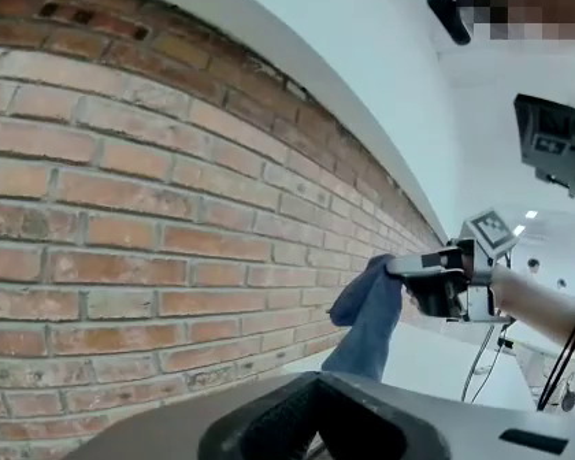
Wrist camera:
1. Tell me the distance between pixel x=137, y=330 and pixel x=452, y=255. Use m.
~0.503 meters
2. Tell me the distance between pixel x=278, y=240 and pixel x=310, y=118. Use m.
~0.342 meters
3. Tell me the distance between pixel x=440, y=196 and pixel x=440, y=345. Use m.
~0.911 meters
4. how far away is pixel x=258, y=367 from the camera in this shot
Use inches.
~18.1 inches
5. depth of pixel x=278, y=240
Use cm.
~50.0 centimeters
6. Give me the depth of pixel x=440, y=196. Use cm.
~110.9 centimeters
